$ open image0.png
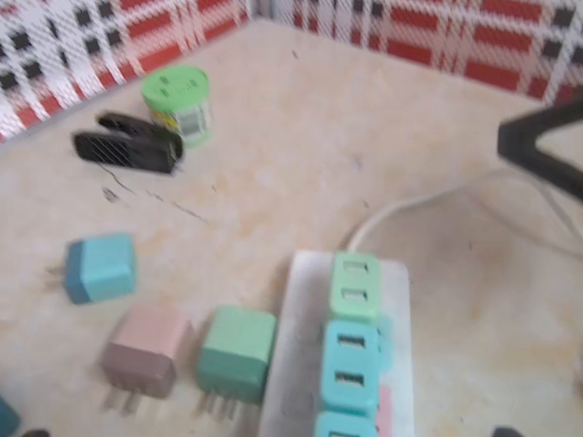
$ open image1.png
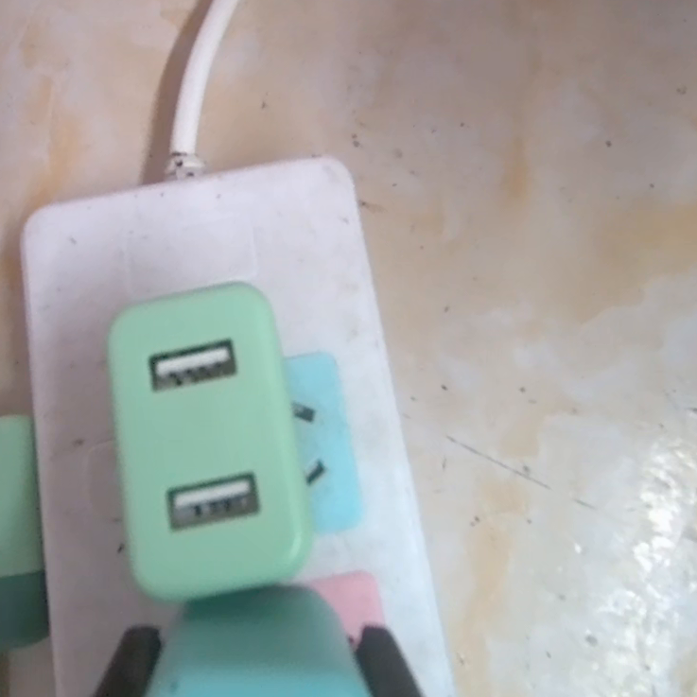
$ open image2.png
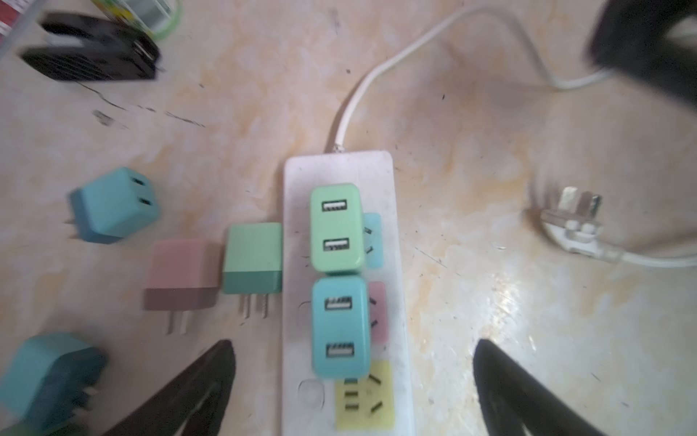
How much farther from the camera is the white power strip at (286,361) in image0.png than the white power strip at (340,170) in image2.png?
7.9 centimeters
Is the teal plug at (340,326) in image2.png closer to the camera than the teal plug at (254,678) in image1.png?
no
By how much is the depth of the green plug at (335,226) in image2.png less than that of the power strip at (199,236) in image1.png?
2.6 centimeters
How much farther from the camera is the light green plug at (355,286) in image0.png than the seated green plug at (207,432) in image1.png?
13.8 centimeters
